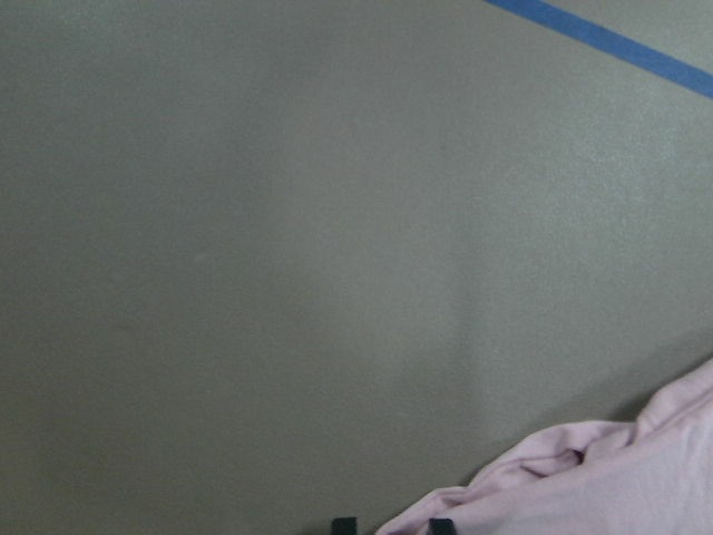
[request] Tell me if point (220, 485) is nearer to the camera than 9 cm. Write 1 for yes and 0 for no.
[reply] 0
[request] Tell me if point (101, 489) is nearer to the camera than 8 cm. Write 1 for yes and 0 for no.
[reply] 0
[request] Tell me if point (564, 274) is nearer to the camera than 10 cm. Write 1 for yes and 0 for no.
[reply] 0
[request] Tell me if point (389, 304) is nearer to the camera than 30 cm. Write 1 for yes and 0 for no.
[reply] 1
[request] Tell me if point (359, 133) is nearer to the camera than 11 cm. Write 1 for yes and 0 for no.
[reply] 0
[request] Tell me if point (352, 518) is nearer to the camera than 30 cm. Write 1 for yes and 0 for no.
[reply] 1
